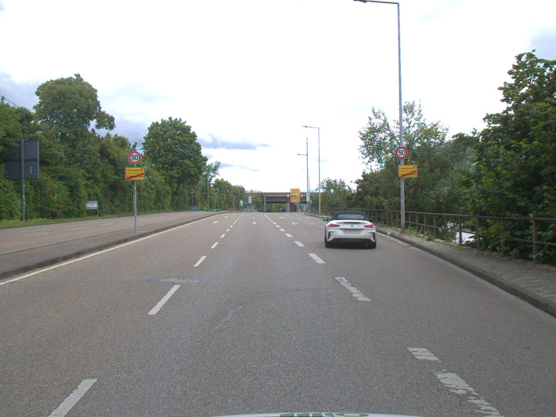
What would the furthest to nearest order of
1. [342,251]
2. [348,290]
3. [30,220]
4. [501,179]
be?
[30,220], [342,251], [501,179], [348,290]

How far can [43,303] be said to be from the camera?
8605 millimetres

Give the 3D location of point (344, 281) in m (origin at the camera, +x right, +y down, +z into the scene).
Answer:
(1.34, 1.42, 11.32)

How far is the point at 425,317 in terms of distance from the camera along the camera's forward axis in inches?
304

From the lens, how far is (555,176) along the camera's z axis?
12.5 m

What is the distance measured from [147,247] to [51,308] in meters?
11.3

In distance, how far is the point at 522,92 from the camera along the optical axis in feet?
48.3

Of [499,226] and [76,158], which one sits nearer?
[499,226]

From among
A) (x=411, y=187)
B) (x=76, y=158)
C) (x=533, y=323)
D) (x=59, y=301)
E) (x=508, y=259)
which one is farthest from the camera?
(x=76, y=158)

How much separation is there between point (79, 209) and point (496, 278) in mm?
43699

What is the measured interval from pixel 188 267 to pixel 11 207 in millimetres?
25186

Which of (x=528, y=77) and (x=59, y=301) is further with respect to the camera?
(x=528, y=77)

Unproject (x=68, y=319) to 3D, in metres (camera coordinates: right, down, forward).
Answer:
(-2.72, 1.37, 7.39)

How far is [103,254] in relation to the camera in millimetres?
16894

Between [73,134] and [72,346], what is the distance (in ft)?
174

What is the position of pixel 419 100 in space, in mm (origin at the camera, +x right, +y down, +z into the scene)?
(10035, -7307, 39498)

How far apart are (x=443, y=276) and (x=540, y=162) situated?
3609 mm

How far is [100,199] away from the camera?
180ft

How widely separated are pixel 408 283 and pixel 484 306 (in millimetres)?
2562

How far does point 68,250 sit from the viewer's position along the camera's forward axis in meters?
16.6

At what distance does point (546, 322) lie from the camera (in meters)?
7.49

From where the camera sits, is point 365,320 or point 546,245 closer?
point 365,320

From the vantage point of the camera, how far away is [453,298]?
9334 mm
